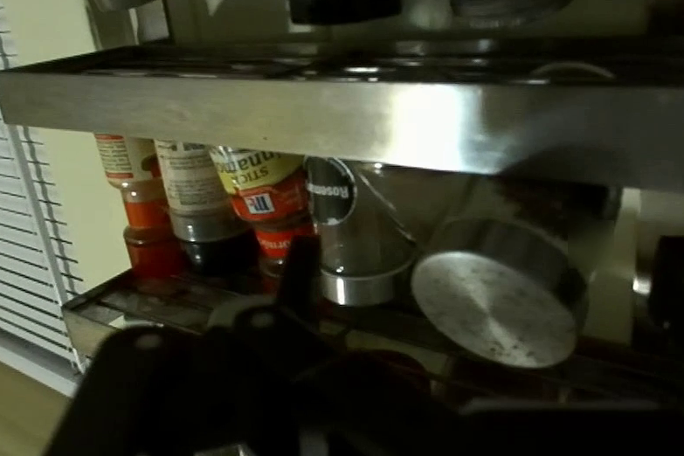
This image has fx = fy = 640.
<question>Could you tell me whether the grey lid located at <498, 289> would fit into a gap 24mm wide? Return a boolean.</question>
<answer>false</answer>
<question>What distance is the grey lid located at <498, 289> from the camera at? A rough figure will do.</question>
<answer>Its depth is about 17cm.</answer>
